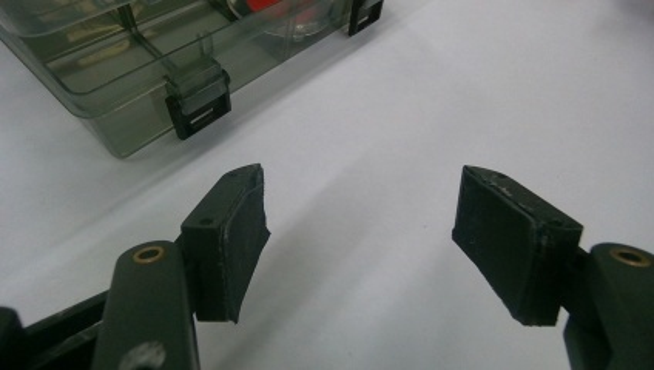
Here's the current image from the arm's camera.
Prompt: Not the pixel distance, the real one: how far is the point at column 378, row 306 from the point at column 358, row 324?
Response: 0.011 m

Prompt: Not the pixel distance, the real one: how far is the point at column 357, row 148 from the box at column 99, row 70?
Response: 0.128 m

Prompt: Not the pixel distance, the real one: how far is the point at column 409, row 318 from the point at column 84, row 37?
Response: 0.197 m

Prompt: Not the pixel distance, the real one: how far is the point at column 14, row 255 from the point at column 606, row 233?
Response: 0.266 m

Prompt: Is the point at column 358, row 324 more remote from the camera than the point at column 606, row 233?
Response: No

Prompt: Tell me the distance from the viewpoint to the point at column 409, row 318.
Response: 0.135 m

